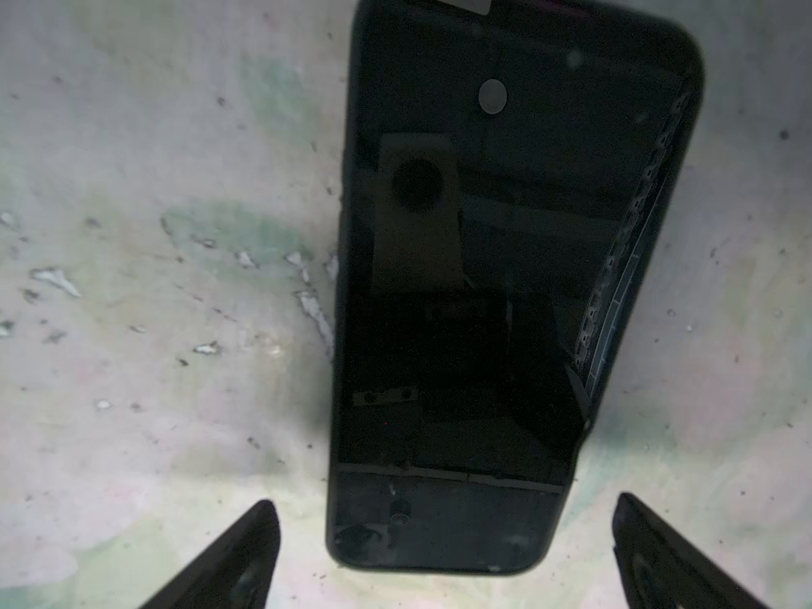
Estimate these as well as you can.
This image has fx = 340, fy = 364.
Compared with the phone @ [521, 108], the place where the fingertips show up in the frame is lower.
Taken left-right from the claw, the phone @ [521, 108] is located 2.1 cm to the right.
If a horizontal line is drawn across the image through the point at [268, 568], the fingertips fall above it.
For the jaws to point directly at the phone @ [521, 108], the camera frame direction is up.
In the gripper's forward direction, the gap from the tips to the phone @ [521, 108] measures 3.1 cm.
